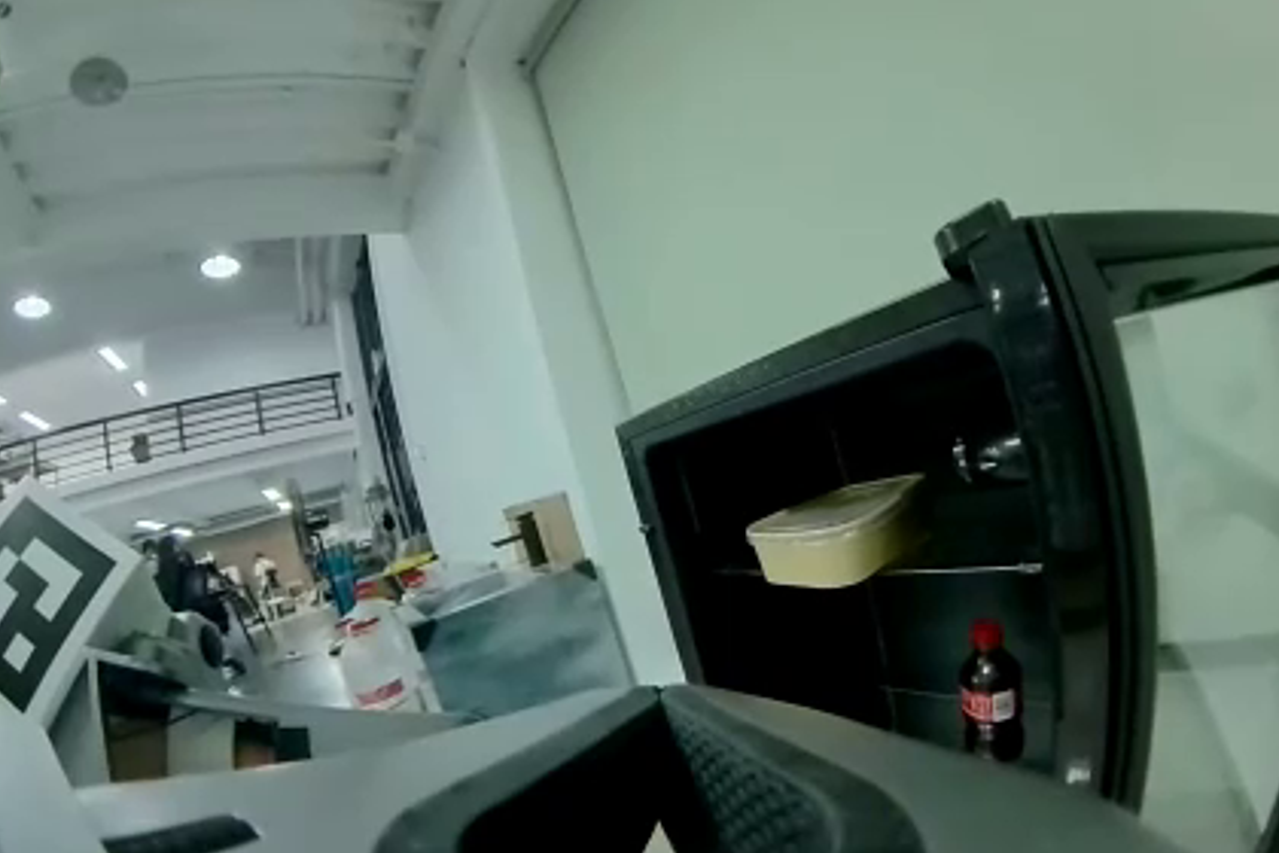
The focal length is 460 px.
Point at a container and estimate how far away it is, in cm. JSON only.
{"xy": [835, 528], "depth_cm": 32.3}
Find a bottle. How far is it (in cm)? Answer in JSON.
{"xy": [988, 696], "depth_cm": 36.1}
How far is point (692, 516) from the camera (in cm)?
46.7
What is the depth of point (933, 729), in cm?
55.3
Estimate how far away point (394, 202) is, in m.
2.055
